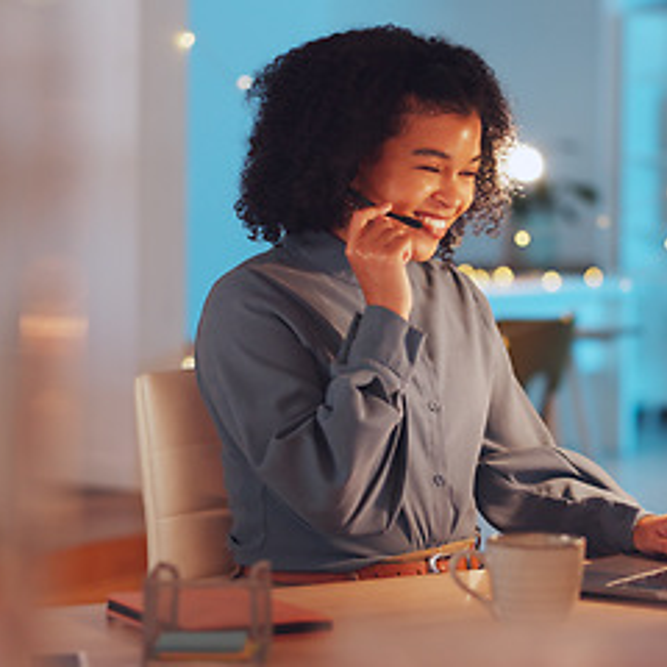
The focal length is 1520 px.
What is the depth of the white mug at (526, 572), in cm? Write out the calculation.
Endpoints: (449, 573), (583, 573)
Real size ~ 10.8 cm
Size in pixels = 583 - 449 = 134 px
Distance from the camera = focal length * real size / size in pixels = 1520 * 10.8 / 134 = 122.5 cm
